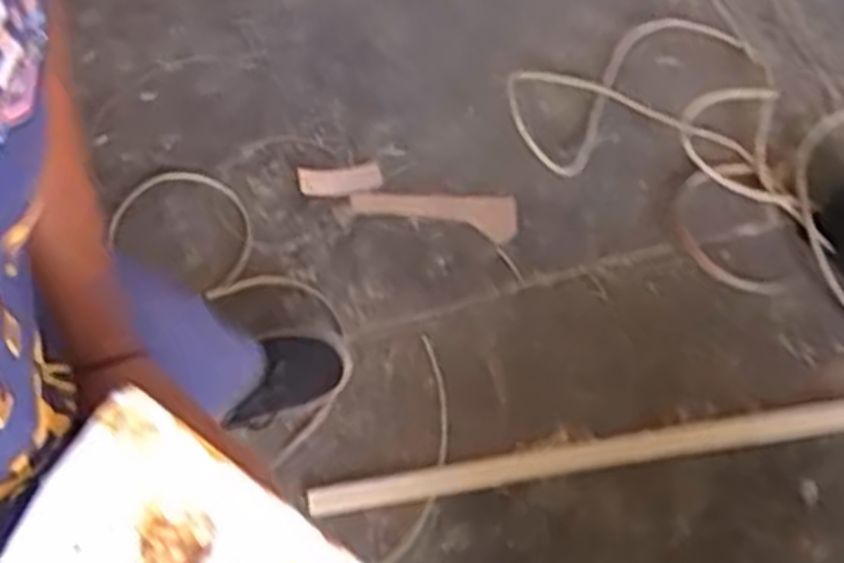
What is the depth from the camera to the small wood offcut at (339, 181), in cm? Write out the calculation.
Opposite edges: (298, 184), (382, 176)
Physical span across the line of sight ≈ 13.0 cm
Span in the image = √((382 − 298)² + (184 − 176)²) = 84 px
Focal length ≈ 1040 px
Depth = focal length × physical span / span in the image = 1040 × 13.0 / 84 = 161.0 cm
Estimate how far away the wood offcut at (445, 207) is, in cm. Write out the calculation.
Opposite edges: (351, 209), (517, 214)
Physical span across the line of sight ≈ 25.1 cm
Span in the image = √((517 − 351)² + (214 − 209)²) = 166 px
Depth = focal length × physical span / span in the image = 1040 × 25.1 / 166 = 157.3 cm
